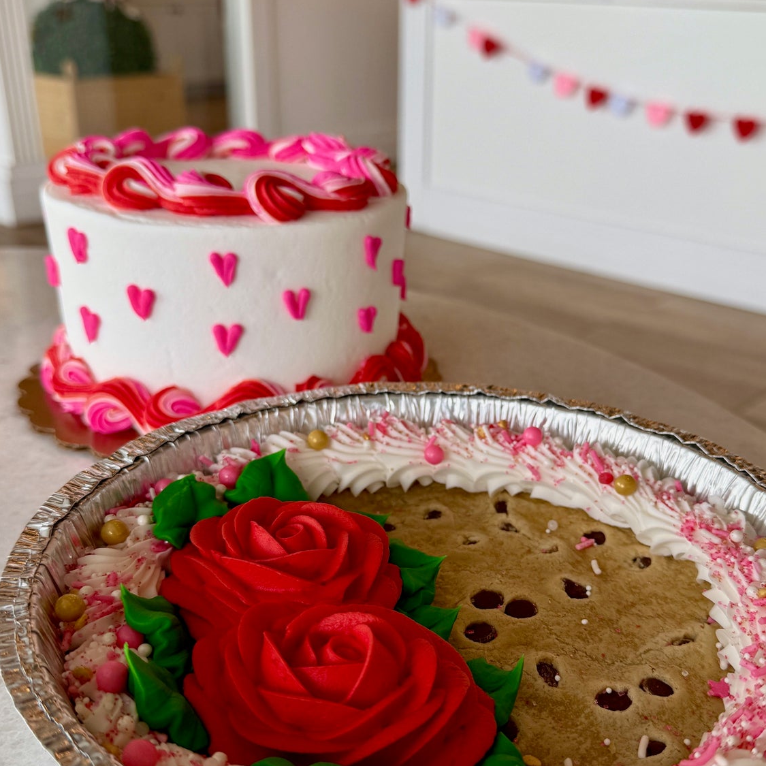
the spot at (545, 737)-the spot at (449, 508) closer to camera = The spot at (545, 737).
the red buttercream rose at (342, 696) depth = 37.0 cm.
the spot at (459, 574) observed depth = 47.3 cm.
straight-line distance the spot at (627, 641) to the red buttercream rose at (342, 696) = 11.0 cm.
